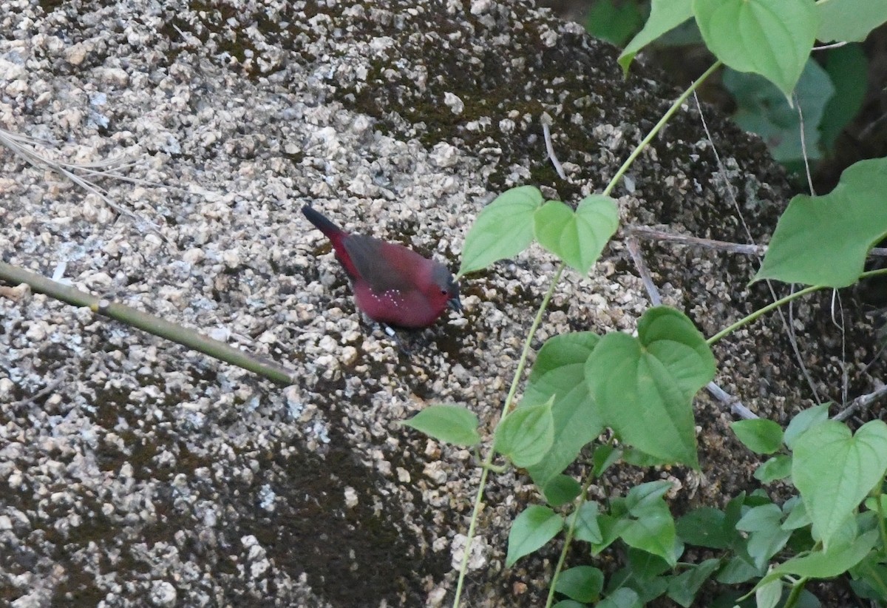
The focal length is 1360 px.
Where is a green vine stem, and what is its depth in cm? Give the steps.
Position in the image: (658, 127)
Edge pixels: (602, 192), (717, 61)
Apparent size = sqrt((717 - 602)**2 + (192 - 61)**2) = 174 px
True size ~ 9.3 cm
Distance from the camera = focal length * true size / apparent size = 1360 * 9.3 / 174 = 72.7 cm
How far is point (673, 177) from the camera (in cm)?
103.2
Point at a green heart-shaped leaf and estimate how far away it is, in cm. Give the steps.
Position in the image: (653, 382)
Edge pixels: (649, 310), (655, 456)
Apparent size = sqrt((655 - 649)**2 + (456 - 310)**2) = 146 px
True size ~ 7.7 cm
Distance from the camera = focal length * true size / apparent size = 1360 * 7.7 / 146 = 71.7 cm
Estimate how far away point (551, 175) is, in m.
1.005
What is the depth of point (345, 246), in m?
0.911
